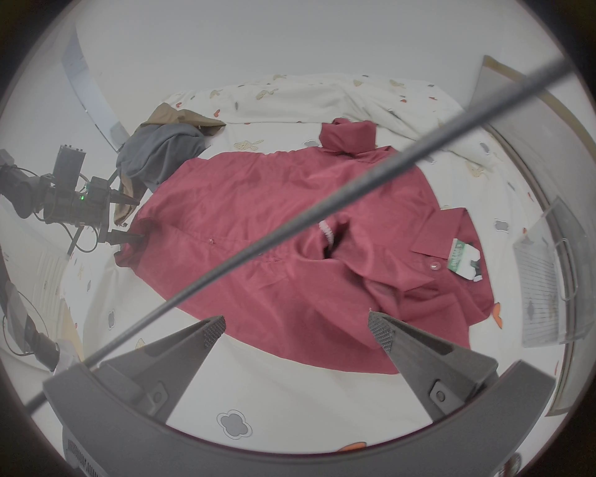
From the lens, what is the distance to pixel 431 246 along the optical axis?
182 mm

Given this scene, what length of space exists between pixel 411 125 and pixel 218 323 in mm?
525

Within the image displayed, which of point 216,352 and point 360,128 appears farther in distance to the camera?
point 360,128

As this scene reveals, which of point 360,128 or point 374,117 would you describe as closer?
point 360,128

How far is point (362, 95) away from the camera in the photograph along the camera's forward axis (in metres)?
0.333

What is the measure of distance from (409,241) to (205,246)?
313mm

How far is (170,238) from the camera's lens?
10.24 inches

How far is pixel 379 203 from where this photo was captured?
234 millimetres

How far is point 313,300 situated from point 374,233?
0.463 feet

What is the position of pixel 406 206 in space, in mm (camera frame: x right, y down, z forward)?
(174, -51, 223)

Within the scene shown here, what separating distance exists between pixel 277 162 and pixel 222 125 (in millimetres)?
395

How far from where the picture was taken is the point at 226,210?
0.270 meters

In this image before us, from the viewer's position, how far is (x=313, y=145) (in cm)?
35.1

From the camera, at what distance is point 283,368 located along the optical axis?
0.497ft

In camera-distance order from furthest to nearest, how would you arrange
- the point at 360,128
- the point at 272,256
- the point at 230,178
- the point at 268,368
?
the point at 230,178 → the point at 360,128 → the point at 272,256 → the point at 268,368

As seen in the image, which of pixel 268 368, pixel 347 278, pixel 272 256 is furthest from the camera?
pixel 272 256

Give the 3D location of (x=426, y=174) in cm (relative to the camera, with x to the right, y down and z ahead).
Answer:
(27.1, -13.5, 26.6)

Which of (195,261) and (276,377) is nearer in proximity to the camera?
(276,377)

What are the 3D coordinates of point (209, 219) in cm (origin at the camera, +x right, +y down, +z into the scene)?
(-15.9, -3.5, 26.8)

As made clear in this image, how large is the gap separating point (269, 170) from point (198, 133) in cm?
34.9

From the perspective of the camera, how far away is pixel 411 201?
0.225 meters

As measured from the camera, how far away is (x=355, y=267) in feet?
0.407

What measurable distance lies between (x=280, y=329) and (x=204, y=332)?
12.2 cm
